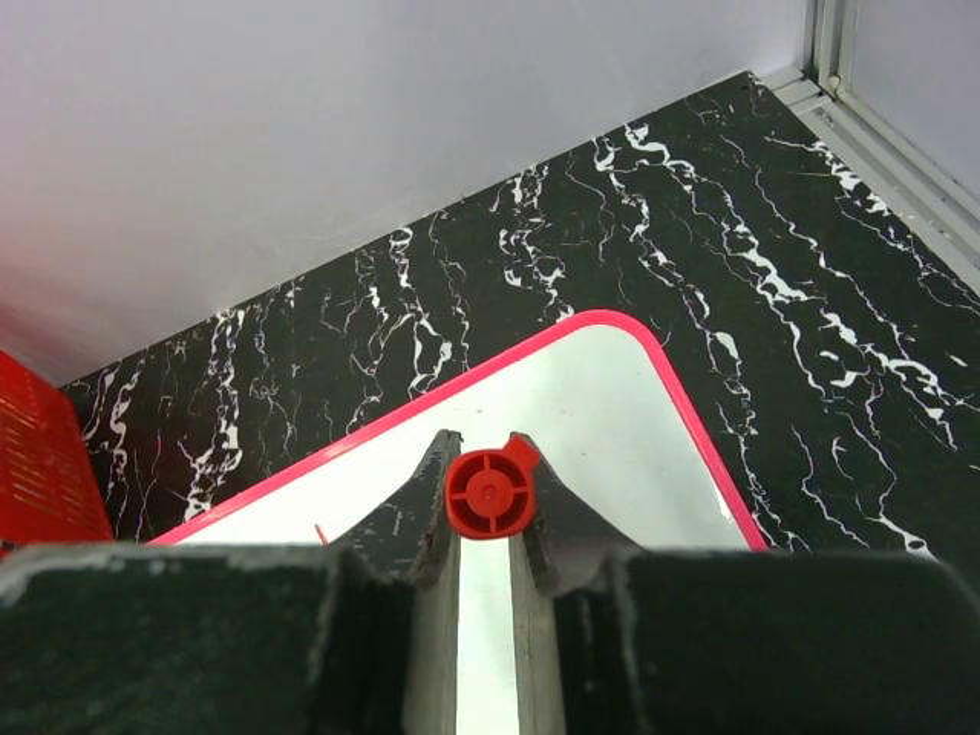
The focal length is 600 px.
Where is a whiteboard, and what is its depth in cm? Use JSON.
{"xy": [643, 398], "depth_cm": 22.8}
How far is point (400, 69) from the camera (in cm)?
50.1
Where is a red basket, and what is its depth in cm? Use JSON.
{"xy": [39, 461], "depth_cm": 50.7}
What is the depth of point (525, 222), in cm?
56.3
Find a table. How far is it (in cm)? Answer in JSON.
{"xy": [735, 201], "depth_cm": 48.7}
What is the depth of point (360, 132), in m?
0.539
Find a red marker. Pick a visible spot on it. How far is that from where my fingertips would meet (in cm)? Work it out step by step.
Where the fingertips would meet: at (488, 452), depth ~ 14.9 cm
Red marker: at (490, 493), depth ~ 9.7 cm
Ahead = object depth - fingertip depth = 9.7 - 14.9 = -5.2 cm
Right of the fingertips ~ 0.1 cm
Down from the fingertips ~ 0.0 cm
Straight-line distance = sqrt(ahead**2 + right**2 + down**2) = sqrt((-5.2)**2 + 0.1**2 + 0.0**2) = 5.2 cm
